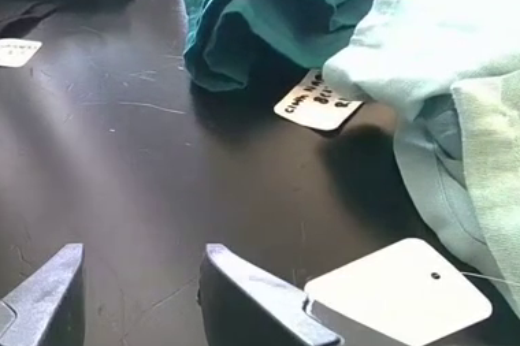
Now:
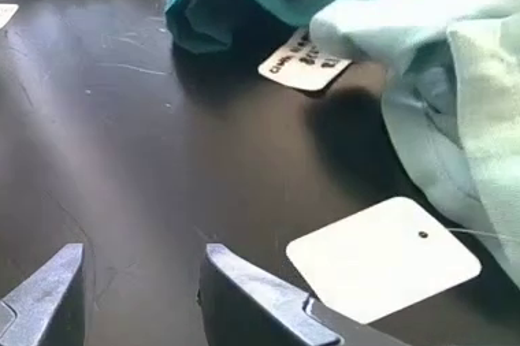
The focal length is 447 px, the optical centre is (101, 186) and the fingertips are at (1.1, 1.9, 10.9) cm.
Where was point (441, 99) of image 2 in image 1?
[451, 141]
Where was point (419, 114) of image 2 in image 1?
[430, 156]
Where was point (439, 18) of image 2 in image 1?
[445, 71]
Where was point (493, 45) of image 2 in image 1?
[495, 101]
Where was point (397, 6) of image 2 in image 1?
[406, 56]
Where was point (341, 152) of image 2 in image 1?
[356, 190]
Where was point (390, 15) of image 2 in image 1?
[399, 65]
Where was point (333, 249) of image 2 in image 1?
[350, 286]
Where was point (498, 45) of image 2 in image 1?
[500, 101]
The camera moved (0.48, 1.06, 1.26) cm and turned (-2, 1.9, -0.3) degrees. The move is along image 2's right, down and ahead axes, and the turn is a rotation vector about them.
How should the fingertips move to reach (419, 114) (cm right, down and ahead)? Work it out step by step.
In image 1: (430, 156)
Lens distortion: small
With the camera's turn undone = (430, 156) rotated by (2, -1.9, 0.3) degrees = (409, 143)
Parallax in y = 143 − 114 = 29 px
Pixels from centre = 143 − 186 = -43 px
Depth = (focal length × move down − pixels from centre × move ahead) / parallax = (447 × 1.06 − (-43) × 1.26) / 29 = (473.82 − (-54.18)) / 29 = 528 / 29 = 18.2 cm
Right of the camera ≈ 13.1 cm
Down from the camera ≈ -3.0 cm
Offset = (right, down, depth) − fingertips = (13.1, -3.0, 18.2) − (1.1, 1.9, 10.9) = (12.0, -4.9, 7.3) cm
Would closing now pinch that exact spot? no
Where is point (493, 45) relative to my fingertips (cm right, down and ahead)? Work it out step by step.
In image 1: (495, 101)
Lens distortion: small
With the camera's turn undone = (495, 101) rotated by (2, -1.9, 0.3) degrees = (473, 89)
Parallax in y = 89 − 45 = 44 px
Pixels from centre = 89 − 186 = -97 px
Depth = (focal length × move down − pixels from centre × move ahead) / parallax = (447 × 1.06 − (-97) × 1.26) / 44 = (473.82 − (-122.22)) / 44 = 596.04 / 44 = 13.5 cm
Right of the camera ≈ 12.0 cm
Down from the camera ≈ -4.3 cm
Offset = (right, down, depth) − fingertips = (12.0, -4.3, 13.5) − (1.1, 1.9, 10.9) = (10.9, -6.2, 2.6) cm
Would closing now pinch that exact spot? no
